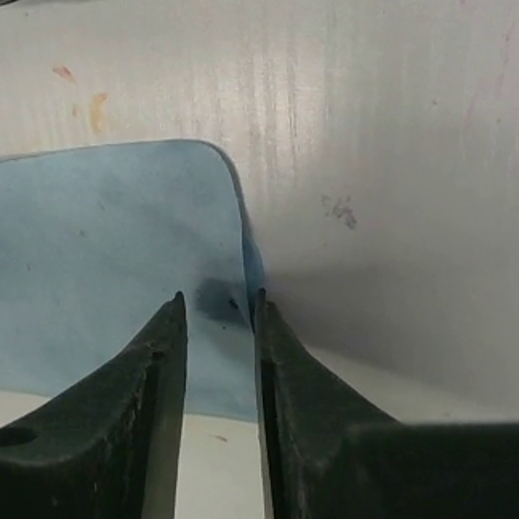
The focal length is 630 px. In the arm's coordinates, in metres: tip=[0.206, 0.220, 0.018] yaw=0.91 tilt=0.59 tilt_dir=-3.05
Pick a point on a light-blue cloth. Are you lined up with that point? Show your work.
Light-blue cloth: pixel (55, 250)
Spot straight below the gripper: (232, 304)
Error right in the picture ≈ -0.053 m
Error up in the picture ≈ 0.004 m
Picture right, in the arm's axes = (cos(yaw), sin(yaw)) = (cos(0.91), sin(0.91)) = (0.614, 0.790)
Picture up, in the arm's axes = (-sin(yaw), cos(yaw)) = (-0.790, 0.614)
Move = error right · picture right + error up · picture up = -0.053 · (0.614, 0.790) + 0.004 · (-0.790, 0.614) = (-0.036, -0.039) m
New position = tip + move = (0.206, 0.220) + (-0.036, -0.039) = (0.170, 0.181) m
Distance to move = √((-0.036)² + (-0.039)²) = 0.053 m
Lined up (within 0.02 m)? 0.053 ≥ 0.02, so no
